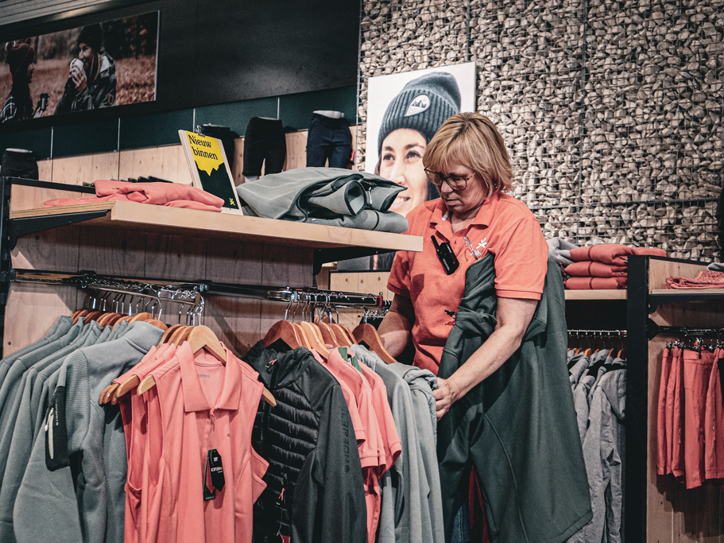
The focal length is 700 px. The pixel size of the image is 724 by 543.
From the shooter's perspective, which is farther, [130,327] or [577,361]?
[577,361]

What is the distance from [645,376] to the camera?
3.59 meters

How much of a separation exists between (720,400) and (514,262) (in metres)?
1.89

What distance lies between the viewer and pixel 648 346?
11.8ft

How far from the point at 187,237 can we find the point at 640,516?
2634mm

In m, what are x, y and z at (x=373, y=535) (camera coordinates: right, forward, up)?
(0.03, 1.96, -0.74)

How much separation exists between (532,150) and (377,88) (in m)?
1.41

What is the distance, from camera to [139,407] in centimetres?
178

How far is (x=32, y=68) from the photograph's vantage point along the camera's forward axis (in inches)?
298

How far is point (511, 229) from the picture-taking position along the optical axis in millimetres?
2316

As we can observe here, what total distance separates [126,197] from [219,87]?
16.3ft

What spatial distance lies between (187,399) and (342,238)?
708 mm

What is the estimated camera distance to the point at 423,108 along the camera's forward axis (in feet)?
18.4

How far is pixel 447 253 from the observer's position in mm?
2423

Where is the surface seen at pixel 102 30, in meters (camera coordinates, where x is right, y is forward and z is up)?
(-2.67, 7.15, 2.47)

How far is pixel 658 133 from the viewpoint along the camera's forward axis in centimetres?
475

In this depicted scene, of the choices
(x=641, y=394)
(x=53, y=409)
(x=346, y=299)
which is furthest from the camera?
(x=641, y=394)

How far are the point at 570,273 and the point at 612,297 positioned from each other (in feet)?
1.20

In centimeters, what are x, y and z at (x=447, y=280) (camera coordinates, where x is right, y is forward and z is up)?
(29, 241, -3)

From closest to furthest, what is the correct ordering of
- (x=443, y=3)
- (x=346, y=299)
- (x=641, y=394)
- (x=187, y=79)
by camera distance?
(x=346, y=299) < (x=641, y=394) < (x=443, y=3) < (x=187, y=79)

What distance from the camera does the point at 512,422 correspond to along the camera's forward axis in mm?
2319

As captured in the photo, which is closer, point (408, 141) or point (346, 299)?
point (346, 299)

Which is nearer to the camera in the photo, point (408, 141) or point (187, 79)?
point (408, 141)
